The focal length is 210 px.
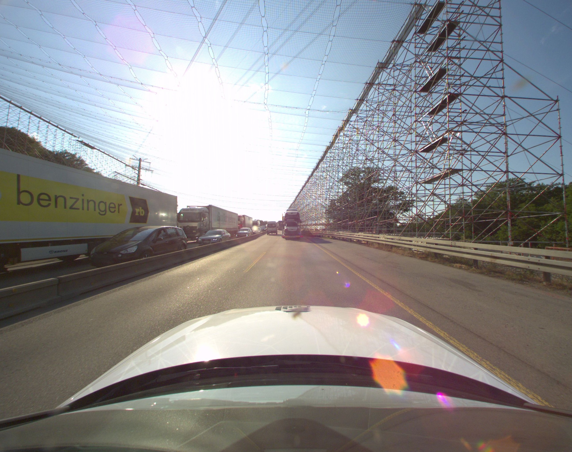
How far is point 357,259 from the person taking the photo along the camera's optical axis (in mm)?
9585

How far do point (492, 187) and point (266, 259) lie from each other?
42.1 ft

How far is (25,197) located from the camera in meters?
7.05

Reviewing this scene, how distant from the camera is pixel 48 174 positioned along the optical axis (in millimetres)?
7738

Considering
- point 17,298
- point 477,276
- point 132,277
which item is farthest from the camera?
point 132,277

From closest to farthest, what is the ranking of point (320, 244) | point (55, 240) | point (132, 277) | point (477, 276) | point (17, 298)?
point (17, 298) < point (477, 276) < point (132, 277) < point (55, 240) < point (320, 244)

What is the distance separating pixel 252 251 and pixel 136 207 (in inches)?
274

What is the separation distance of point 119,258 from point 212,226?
16739 millimetres

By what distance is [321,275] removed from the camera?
6680 mm

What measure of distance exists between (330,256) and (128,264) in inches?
321

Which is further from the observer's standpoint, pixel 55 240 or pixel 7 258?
pixel 55 240

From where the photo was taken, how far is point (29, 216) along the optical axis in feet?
23.4

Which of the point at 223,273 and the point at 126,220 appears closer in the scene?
the point at 223,273

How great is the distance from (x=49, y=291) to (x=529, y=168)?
2137 cm

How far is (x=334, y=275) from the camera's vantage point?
21.7 ft

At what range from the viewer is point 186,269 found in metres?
7.93

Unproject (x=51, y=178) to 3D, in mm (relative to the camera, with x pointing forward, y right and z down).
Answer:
(7853, -8743, -1688)

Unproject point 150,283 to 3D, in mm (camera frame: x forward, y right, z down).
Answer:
(5922, -3864, 1605)

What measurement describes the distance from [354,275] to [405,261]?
3.82m

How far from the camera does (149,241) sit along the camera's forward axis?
28.9 ft

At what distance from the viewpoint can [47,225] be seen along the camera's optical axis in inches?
303

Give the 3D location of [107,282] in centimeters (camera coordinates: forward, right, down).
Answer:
(573, -490, 152)
